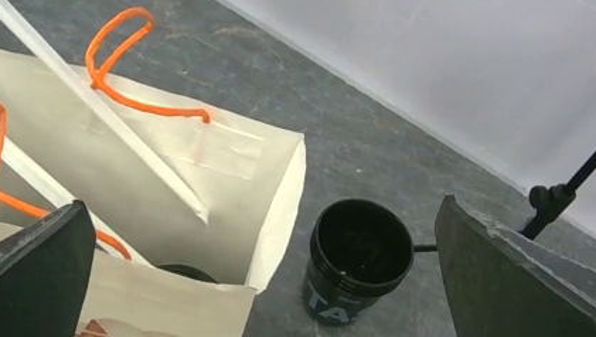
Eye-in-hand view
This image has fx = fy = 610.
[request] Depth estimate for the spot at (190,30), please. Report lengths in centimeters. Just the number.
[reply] 84
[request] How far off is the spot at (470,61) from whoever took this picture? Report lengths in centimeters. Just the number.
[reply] 75
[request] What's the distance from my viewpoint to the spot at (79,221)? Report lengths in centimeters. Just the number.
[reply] 14
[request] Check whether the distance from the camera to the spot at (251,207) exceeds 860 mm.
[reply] no
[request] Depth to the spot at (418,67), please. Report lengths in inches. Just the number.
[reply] 31
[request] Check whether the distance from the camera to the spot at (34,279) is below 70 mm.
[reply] no
